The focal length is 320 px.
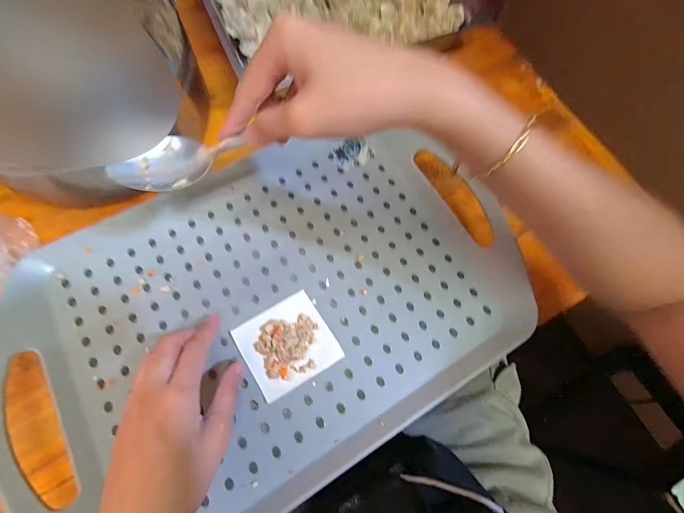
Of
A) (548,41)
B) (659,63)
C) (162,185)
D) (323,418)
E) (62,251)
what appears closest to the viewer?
(162,185)

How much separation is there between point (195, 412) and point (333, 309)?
14.2 cm

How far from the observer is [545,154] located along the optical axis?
6.72 inches

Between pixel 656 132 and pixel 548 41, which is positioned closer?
pixel 656 132

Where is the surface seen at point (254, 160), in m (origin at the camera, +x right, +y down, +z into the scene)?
(-0.098, -0.107, 0.356)

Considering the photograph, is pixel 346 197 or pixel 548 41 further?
pixel 548 41

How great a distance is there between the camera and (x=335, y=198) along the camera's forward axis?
349 mm

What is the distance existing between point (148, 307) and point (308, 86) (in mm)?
254

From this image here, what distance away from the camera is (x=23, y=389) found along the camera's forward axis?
27.6 cm

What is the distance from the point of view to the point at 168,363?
233 mm

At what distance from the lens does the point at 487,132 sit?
0.545 ft

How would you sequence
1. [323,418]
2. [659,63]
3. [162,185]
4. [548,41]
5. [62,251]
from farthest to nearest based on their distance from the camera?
[548,41] > [659,63] > [62,251] > [323,418] > [162,185]

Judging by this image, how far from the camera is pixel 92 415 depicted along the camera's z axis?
265 millimetres

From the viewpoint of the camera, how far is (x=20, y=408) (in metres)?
0.268

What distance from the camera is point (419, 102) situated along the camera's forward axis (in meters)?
0.155

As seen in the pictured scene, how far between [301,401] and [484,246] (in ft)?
0.758

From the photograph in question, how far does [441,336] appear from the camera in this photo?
0.303 meters

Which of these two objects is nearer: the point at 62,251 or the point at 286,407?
the point at 286,407

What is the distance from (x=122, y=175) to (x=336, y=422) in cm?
24.8

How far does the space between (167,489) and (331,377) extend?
14.0 centimetres

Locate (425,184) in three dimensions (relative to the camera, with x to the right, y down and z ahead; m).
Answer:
(0.092, -0.079, 0.352)

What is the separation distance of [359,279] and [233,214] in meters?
0.150

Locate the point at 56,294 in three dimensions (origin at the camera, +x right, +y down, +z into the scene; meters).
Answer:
(-0.266, 0.036, 0.298)
